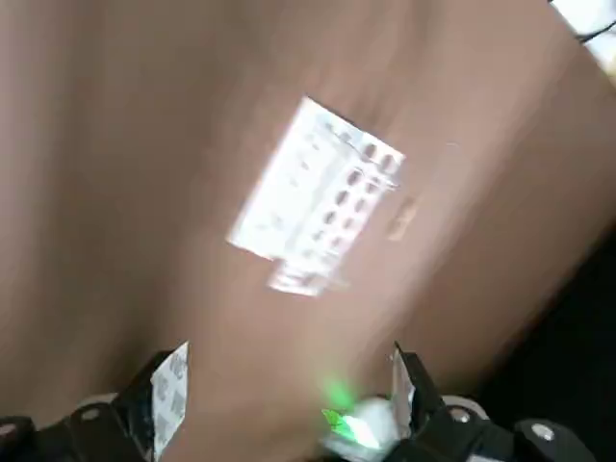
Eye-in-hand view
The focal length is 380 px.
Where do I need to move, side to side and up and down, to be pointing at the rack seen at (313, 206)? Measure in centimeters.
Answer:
right by 0.6 centimeters / up by 4.3 centimeters
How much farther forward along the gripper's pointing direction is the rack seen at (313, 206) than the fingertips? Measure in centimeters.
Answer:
43.4 centimeters
